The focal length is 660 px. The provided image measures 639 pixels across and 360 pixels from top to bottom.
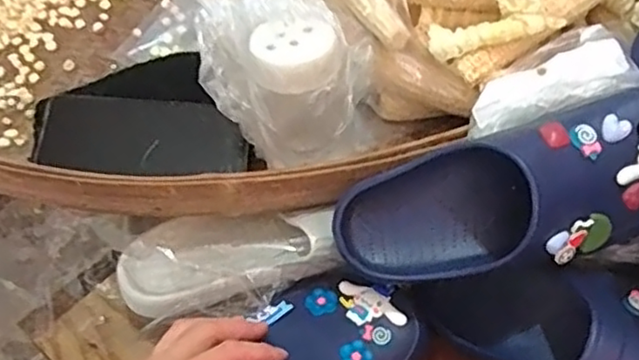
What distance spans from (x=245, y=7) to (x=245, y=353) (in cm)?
25.2

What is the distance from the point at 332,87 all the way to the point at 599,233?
22.0 cm

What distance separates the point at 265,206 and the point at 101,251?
0.18m

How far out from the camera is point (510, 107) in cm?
49.4

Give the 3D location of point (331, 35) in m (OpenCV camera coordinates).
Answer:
(0.011, -0.104, 0.490)

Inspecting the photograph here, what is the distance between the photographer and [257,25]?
504 millimetres

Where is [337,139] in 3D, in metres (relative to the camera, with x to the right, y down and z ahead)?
(0.017, -0.032, 0.540)

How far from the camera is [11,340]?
4.187 feet

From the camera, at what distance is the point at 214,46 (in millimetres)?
503

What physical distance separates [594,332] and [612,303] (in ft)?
0.12

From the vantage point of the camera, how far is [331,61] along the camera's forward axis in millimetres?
488

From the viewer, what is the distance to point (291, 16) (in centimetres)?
50.2

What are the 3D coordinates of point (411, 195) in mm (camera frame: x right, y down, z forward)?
(71, 13, 489)

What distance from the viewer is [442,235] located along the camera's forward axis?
1.599 feet

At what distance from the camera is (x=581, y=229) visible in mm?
436

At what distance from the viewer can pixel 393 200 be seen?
0.49 metres
